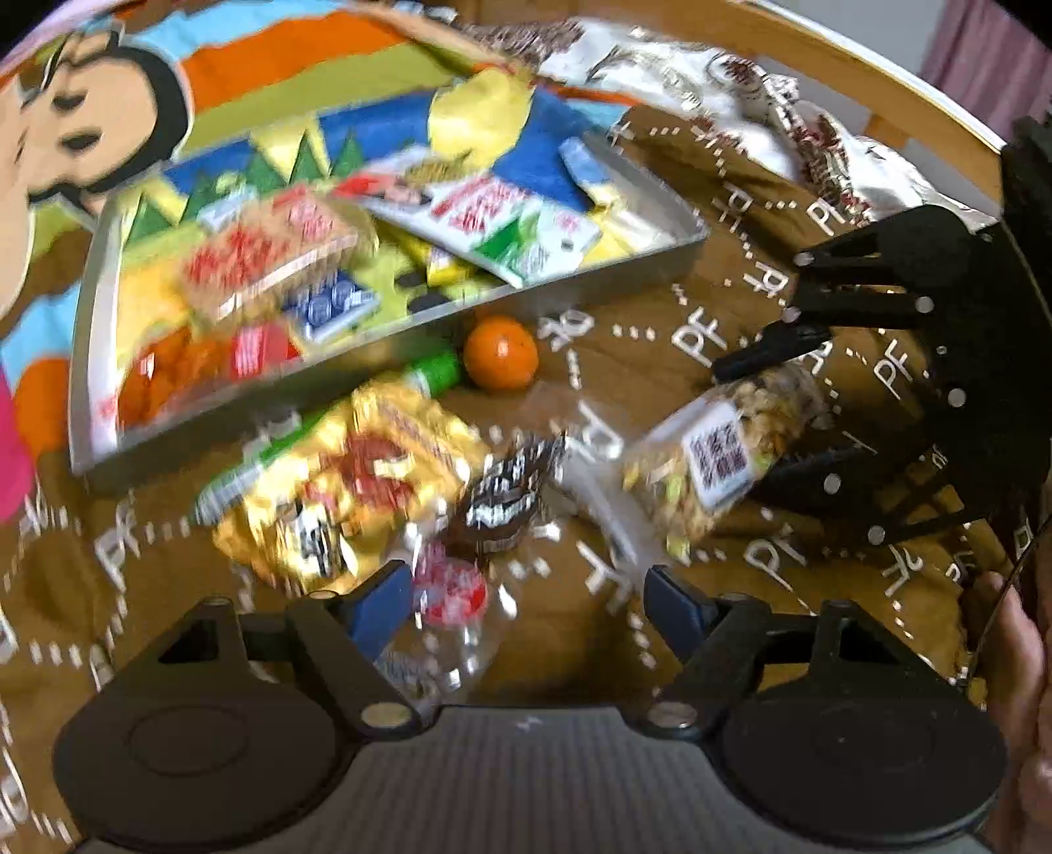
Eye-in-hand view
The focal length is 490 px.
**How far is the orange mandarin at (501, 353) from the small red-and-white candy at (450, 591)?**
I get 10.1 cm.

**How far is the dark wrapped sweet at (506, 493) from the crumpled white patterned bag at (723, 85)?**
I get 47.2 cm.

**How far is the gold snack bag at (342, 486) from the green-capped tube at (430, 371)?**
I get 7.1 cm.

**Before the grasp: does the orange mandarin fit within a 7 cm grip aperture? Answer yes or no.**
yes

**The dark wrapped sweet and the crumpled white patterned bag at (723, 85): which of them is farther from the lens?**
The crumpled white patterned bag sits farther back.

